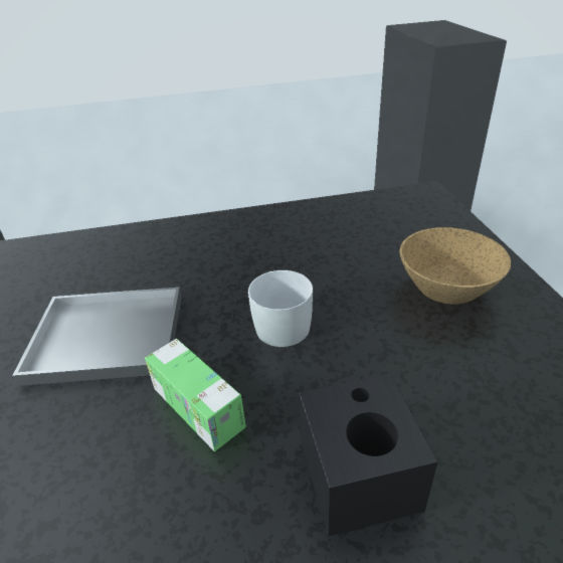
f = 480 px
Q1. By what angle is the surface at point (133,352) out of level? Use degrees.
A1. 0

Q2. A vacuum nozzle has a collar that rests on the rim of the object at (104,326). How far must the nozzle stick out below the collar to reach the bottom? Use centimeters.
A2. 1.3

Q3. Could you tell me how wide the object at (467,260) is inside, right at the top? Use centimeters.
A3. 12.5

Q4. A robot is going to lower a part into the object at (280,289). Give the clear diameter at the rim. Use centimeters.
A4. 7.0

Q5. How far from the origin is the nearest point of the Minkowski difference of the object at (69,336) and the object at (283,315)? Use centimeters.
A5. 9.5

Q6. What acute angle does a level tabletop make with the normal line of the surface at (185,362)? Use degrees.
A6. 90

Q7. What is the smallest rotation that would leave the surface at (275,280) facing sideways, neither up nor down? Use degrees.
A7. 1

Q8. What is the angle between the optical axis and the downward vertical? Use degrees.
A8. 53

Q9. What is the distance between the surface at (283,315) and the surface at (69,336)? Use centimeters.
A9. 26.4

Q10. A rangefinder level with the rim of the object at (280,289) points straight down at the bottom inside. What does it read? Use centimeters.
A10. 5.4

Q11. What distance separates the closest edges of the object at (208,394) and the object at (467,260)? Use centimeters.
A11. 26.1

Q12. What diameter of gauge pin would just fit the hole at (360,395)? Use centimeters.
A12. 1.5

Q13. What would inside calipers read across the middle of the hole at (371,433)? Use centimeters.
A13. 3.9

